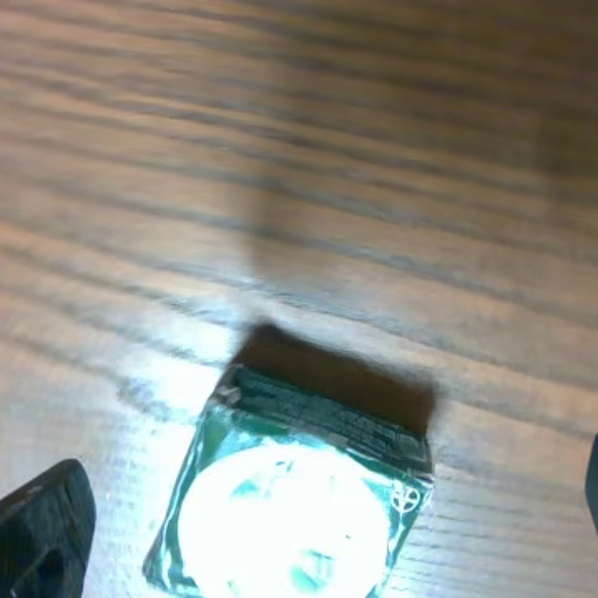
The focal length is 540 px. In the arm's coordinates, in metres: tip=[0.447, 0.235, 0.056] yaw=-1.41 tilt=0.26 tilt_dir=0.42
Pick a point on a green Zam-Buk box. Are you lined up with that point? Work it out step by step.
Green Zam-Buk box: at (304, 487)
Where the gripper would land: (339, 379)
Error right in the picture ~ -0.007 m
Error up in the picture ~ -0.020 m
Picture right, in the arm's axes = (cos(yaw), sin(yaw)) = (cos(-1.41), sin(-1.41)) = (0.160, -0.987)
Picture up, in the arm's axes = (-sin(yaw), cos(yaw)) = (0.987, 0.160)
Move = error right * picture right + error up * picture up = -0.007 * (0.160, -0.987) + (-0.020) * (0.987, 0.160) = (-0.021, 0.004) m
New position = tip + move = (0.447, 0.235) + (-0.021, 0.004) = (0.426, 0.239) m
Distance to move = sqrt((-0.021)**2 + 0.004**2) = 0.021 m
Lined up (within 0.02 m)? 0.021 >= 0.02, so no
